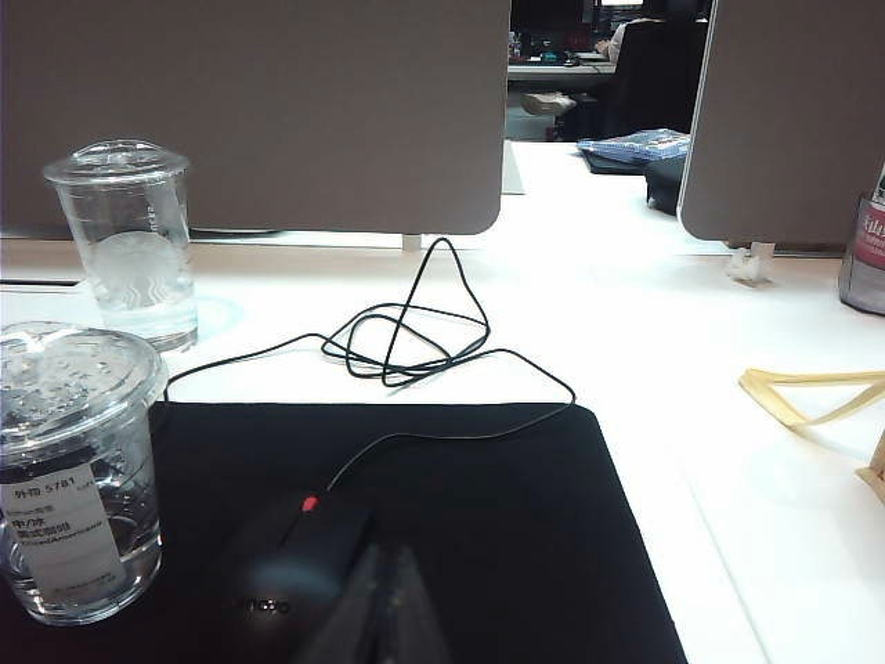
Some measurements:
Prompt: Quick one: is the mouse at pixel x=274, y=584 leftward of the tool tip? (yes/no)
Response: Yes.

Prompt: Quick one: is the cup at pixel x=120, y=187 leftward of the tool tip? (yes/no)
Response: Yes.

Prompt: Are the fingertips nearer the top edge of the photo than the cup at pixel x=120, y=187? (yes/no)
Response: No.

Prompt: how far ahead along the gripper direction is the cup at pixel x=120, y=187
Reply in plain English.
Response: To be level with the cup at pixel x=120, y=187, the gripper must still advance 34 centimetres.

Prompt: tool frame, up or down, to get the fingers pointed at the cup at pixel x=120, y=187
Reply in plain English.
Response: In the gripper's frame, the vertical direction toward the cup at pixel x=120, y=187 is down.

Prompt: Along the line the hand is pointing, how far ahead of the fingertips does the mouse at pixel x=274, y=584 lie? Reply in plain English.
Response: In the gripper's forward direction, the gap from the tips to the mouse at pixel x=274, y=584 measures 10 centimetres.

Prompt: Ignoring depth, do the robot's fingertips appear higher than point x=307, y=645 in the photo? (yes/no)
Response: Yes.

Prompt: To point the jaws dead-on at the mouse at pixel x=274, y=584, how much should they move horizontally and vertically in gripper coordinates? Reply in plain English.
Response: Aligning the claw with the mouse at pixel x=274, y=584 in the end effector's frame takes 7 centimetres left and 14 centimetres down.

